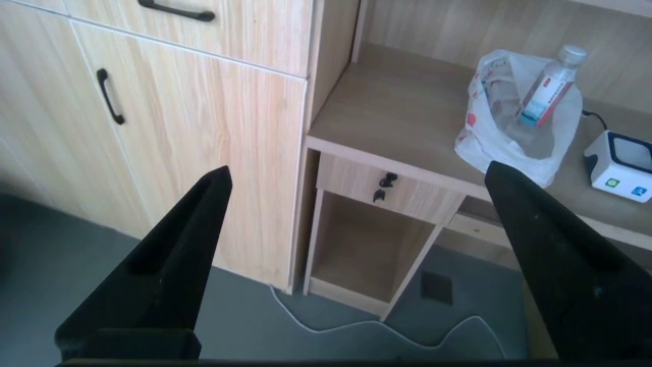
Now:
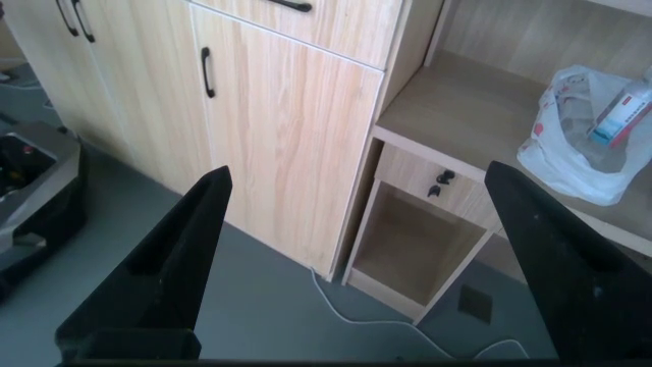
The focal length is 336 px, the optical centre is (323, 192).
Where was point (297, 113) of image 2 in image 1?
[222, 132]
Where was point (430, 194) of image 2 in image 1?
[375, 198]
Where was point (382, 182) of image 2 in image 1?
[325, 192]
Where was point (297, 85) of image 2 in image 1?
[216, 101]
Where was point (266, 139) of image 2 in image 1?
[193, 162]
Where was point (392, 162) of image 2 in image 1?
[332, 171]
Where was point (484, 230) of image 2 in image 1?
[433, 226]
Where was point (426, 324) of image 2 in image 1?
[392, 319]
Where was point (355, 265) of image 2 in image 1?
[313, 274]
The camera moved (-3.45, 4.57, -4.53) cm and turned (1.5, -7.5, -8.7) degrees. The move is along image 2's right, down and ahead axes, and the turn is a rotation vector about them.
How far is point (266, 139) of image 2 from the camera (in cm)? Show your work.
In image 1: (193, 162)
Lens distortion: small
With the camera's turn undone = (193, 162) rotated by (-1.5, 7.5, 8.7) degrees = (247, 157)
Disparity in x = 247 − 266 = -19 px
Pixels from centre = 247 − 323 = -76 px
Depth = (focal length × move right − pixels from centre × move ahead) ÷ disparity = (336 × (-3.45) − (-76) × (-4.53)) ÷ (-19) = (-1159.2 − 344.28) ÷ (-19) = -1503.48 ÷ (-19) = 79.1 cm
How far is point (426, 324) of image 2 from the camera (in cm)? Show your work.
In image 1: (392, 319)
Lens distortion: small
With the camera's turn undone = (392, 319) rotated by (-1.5, 7.5, 8.7) degrees = (418, 346)
Disparity in y = 346 − 324 = 22 px
Pixels from centre = 346 − 192 = 154 px
Depth = (focal length × move down − pixels from centre × move ahead) ÷ disparity = (336 × 4.57 − 154 × (-4.53)) ÷ 22 = (1535.52 − (-697.62)) ÷ 22 = 2233.14 ÷ 22 = 101.5 cm
